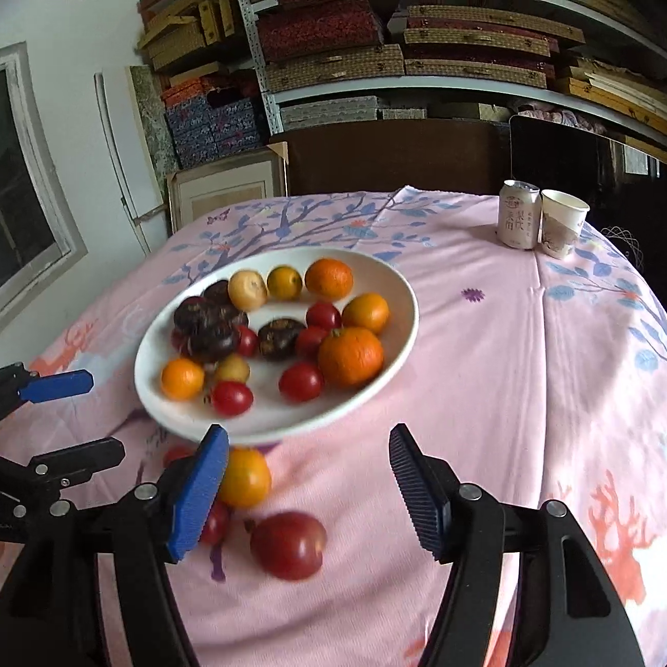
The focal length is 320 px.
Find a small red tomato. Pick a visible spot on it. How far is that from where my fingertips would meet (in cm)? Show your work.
Where the fingertips would meet: pixel (313, 437), depth: about 12.9 cm
Small red tomato: pixel (300, 383), depth: about 21.5 cm
Ahead = object depth - fingertip depth = 21.5 - 12.9 = 8.6 cm
Right of the fingertips: about -0.8 cm
Down from the fingertips: about -1.4 cm
Total distance = sqrt(ahead^2 + right^2 + down^2) = sqrt(8.6^2 + (-0.8)^2 + (-1.4)^2) = 8.7 cm
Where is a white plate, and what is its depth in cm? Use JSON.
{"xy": [272, 417], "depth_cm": 22.3}
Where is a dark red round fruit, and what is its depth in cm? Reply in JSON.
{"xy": [289, 543], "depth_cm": 13.4}
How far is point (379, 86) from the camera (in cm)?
83.4
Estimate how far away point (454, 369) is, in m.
0.23
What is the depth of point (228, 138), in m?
1.22
